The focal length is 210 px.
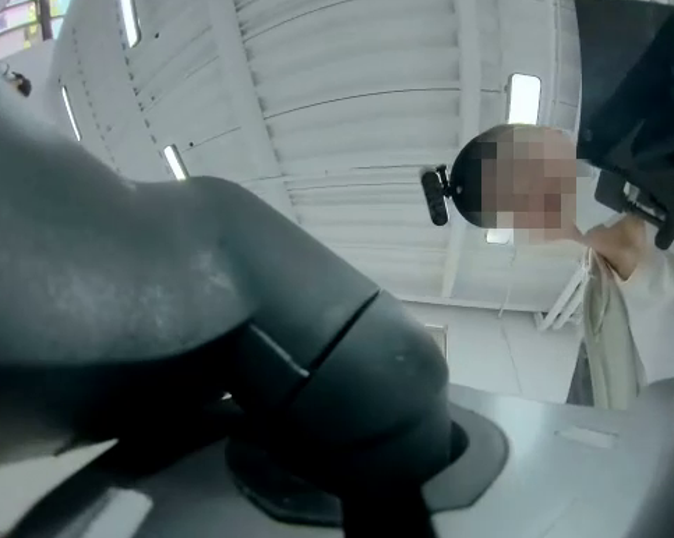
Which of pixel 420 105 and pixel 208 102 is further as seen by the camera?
pixel 208 102

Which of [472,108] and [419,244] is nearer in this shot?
[472,108]

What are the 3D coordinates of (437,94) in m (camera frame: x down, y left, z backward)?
(-1.190, -0.649, -1.080)

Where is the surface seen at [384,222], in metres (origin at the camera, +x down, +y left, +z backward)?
(-0.453, -0.452, -1.962)

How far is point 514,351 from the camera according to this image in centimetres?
163.2

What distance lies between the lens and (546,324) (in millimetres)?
1546

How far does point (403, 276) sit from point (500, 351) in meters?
1.339

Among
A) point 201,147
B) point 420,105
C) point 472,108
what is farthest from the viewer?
point 201,147

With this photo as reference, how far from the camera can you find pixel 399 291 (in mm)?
2442

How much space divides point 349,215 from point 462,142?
1.190 meters

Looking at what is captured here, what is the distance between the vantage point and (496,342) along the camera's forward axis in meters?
1.807

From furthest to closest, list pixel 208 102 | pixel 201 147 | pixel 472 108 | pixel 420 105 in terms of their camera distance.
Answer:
pixel 201 147, pixel 208 102, pixel 420 105, pixel 472 108

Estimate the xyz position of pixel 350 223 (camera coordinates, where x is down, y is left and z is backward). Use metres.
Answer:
(-0.461, -0.138, -2.101)

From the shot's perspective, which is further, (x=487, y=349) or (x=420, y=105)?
(x=487, y=349)

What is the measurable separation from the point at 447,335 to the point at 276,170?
2.499 meters

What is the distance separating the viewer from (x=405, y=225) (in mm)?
1895

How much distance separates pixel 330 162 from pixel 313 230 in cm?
81.7

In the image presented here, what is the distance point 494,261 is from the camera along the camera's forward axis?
1.743 meters

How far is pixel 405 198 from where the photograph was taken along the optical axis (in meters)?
1.716

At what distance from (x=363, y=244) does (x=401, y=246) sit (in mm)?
402

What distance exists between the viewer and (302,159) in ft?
5.837

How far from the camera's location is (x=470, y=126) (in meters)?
0.992

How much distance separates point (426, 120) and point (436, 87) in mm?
244
